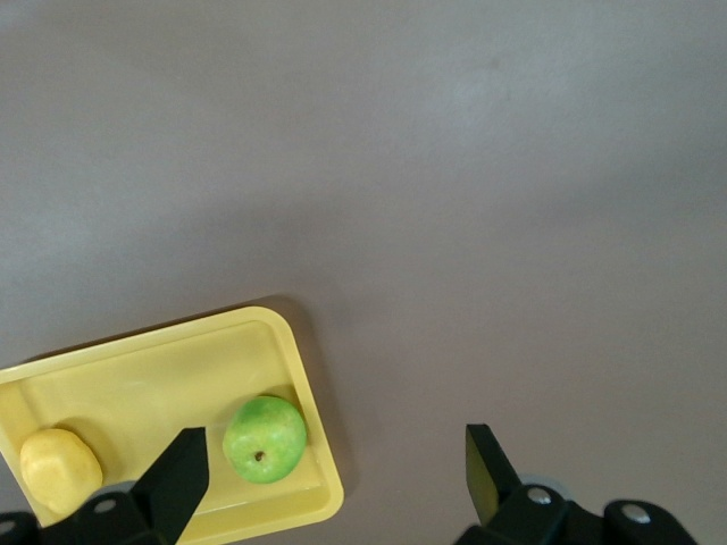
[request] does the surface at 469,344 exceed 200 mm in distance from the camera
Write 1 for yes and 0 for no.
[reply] 1
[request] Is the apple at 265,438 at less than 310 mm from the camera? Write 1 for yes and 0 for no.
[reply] 0
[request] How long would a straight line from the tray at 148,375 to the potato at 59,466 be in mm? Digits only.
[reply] 120
